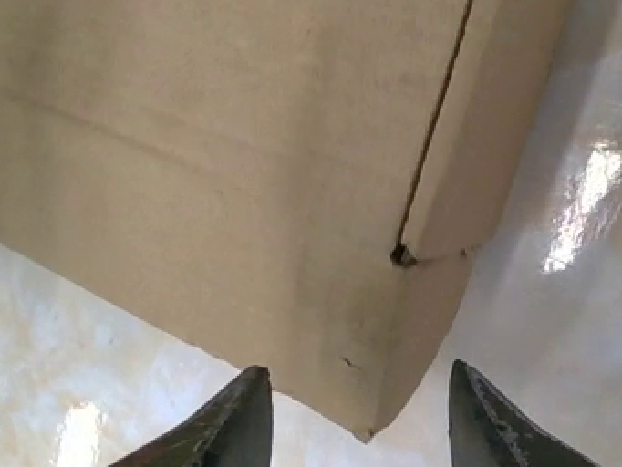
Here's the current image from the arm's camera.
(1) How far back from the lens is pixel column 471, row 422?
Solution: ~0.113 meters.
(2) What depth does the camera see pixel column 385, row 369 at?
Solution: ~0.152 meters.
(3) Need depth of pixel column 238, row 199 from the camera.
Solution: ~0.162 meters.
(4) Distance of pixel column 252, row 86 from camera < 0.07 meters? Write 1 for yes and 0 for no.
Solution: 0
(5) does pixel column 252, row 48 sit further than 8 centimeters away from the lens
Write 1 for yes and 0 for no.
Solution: 1
